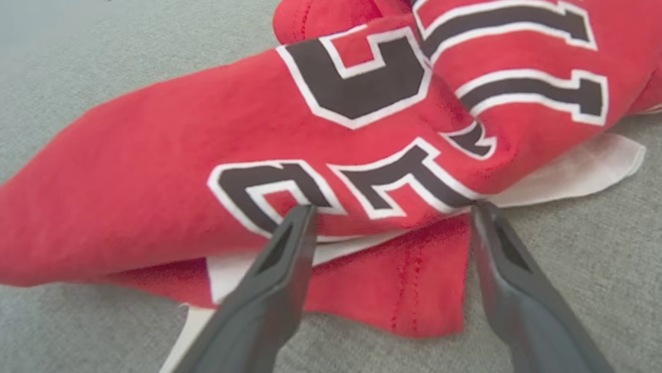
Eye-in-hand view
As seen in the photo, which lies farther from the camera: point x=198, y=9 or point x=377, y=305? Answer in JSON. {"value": "point x=198, y=9"}
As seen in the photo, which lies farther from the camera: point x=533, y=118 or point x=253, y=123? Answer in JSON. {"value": "point x=253, y=123"}
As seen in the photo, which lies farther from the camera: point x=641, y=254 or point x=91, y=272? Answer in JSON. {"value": "point x=91, y=272"}
